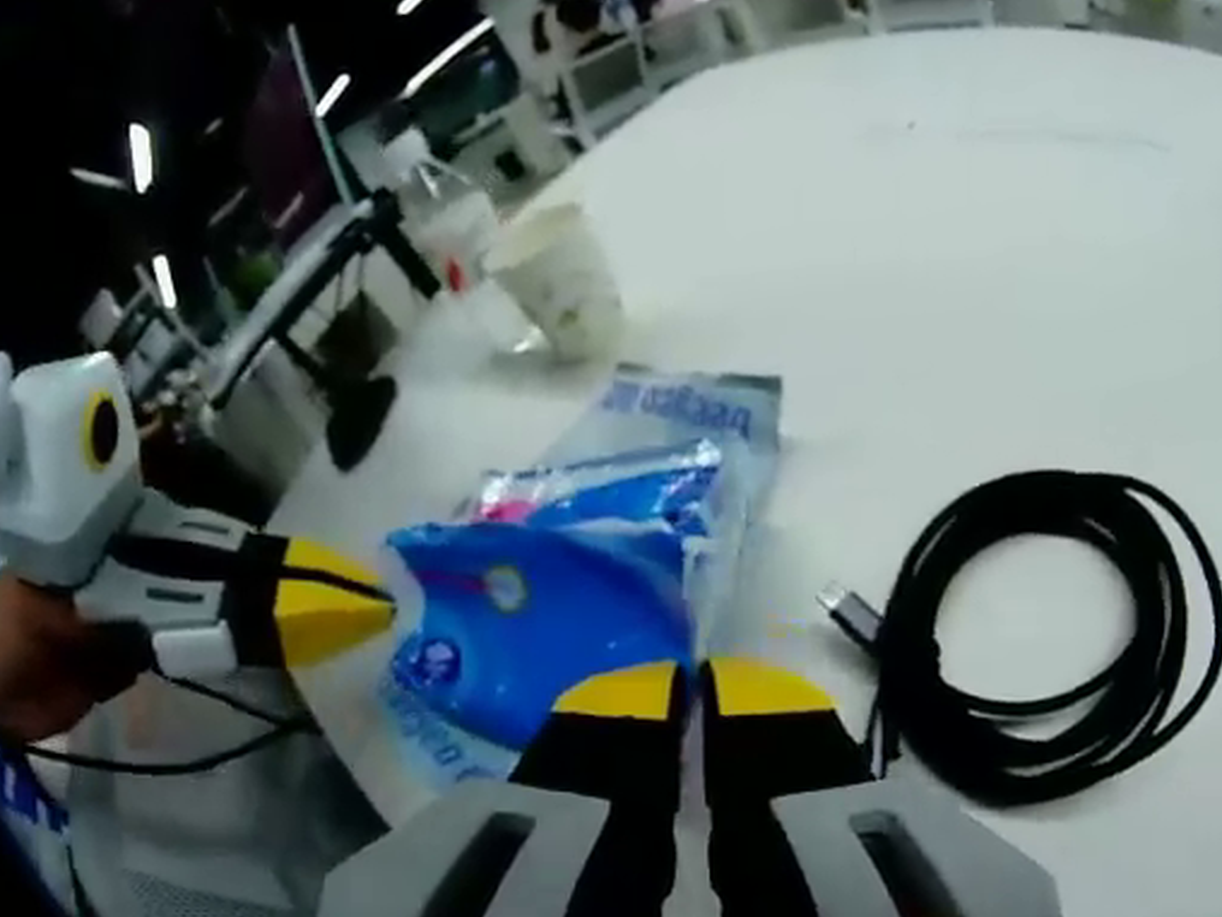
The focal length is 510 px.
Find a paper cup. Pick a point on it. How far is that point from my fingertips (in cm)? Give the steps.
Where the fingertips would meet: at (719, 640), depth ≈ 12.8 cm
Paper cup: at (547, 258), depth ≈ 25.5 cm
Ahead = object depth - fingertip depth = 25.5 - 12.8 = 12.7 cm
Right of the fingertips ≈ -8.0 cm
Down from the fingertips ≈ -14.7 cm
Total distance = √(ahead² + right² + down²) = √(12.7² + (-8.0)² + (-14.7)²) = 21.0 cm
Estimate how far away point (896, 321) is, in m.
0.229
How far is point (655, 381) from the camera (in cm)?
23.4
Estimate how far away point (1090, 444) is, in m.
0.146
